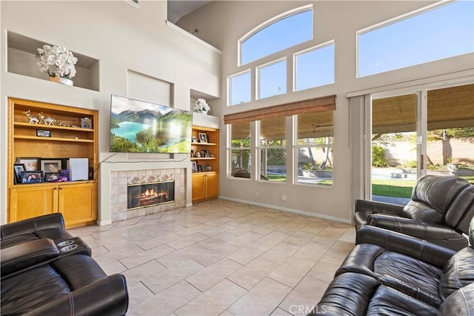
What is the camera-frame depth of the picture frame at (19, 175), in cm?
328.3
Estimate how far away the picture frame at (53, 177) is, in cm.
361.7
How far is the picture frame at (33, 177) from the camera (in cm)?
337.9
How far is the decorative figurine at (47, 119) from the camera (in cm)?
361.4
